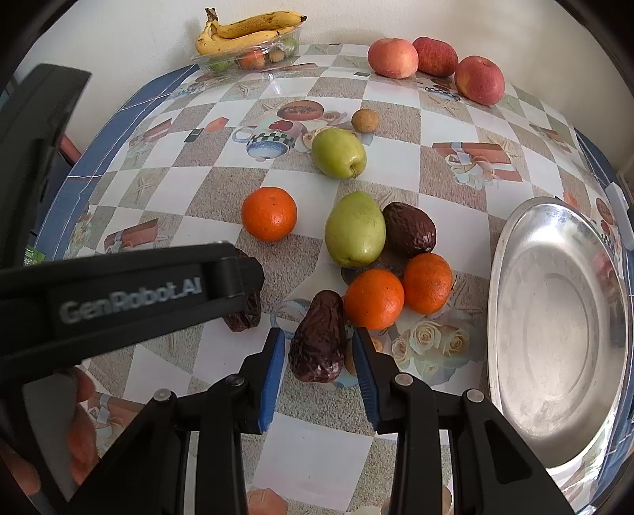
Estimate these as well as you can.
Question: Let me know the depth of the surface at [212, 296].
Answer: Close to 6.4 centimeters.

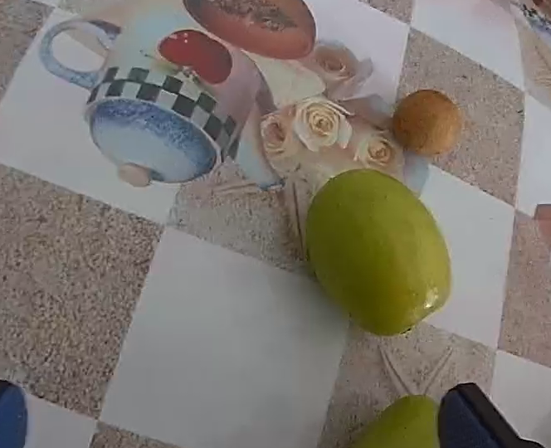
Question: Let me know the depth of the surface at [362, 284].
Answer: Close to 13.6 centimeters.

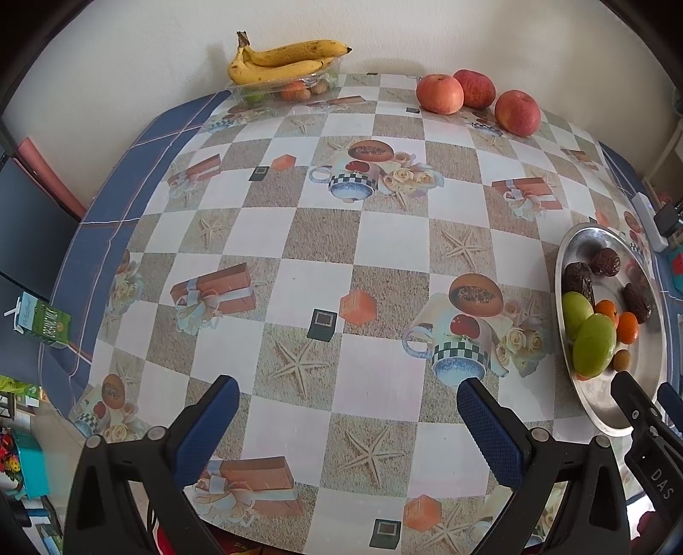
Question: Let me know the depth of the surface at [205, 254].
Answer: Close to 23.8 centimeters.

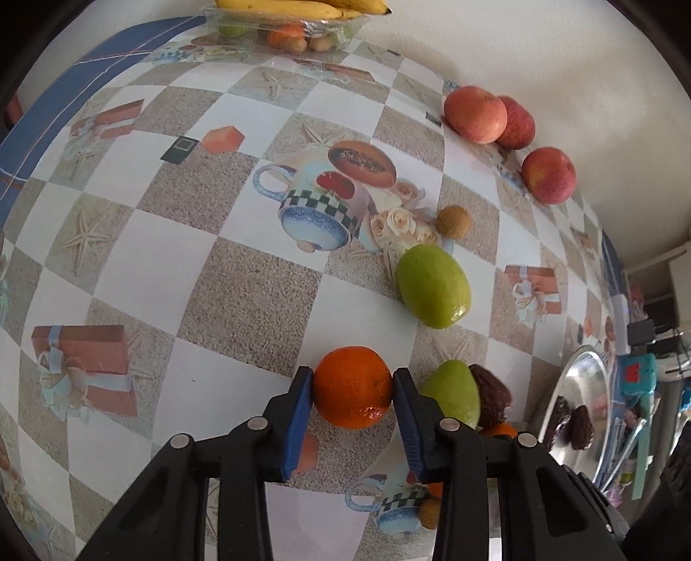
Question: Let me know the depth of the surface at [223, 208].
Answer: Close to 13.6 centimeters.

